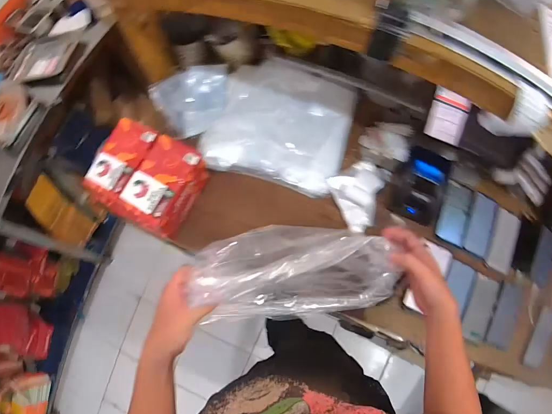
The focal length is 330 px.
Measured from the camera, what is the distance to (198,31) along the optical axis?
0.745 m

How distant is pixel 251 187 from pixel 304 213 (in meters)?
0.135

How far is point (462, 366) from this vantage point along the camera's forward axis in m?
0.381

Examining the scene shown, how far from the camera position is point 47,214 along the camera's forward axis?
1.278 meters

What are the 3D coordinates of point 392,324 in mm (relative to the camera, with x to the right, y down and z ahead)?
(263, 259, 676)

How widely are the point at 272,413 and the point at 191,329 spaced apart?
0.581 ft

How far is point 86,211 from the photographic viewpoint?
4.421 ft

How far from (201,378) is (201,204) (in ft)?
2.671

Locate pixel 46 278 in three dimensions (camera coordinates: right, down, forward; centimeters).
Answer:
(-113.9, 31.8, 132.3)

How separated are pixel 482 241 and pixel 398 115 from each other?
14.93 inches

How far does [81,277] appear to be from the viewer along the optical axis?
4.718 ft

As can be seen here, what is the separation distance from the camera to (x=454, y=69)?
40.3 centimetres

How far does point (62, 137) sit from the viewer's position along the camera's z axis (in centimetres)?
138.4

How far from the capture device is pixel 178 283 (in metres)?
0.428

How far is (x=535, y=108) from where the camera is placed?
370 millimetres

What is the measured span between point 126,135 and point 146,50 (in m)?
0.242

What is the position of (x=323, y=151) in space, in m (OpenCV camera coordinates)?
(0.110, -0.130, 0.764)

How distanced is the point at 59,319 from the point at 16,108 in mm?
1130
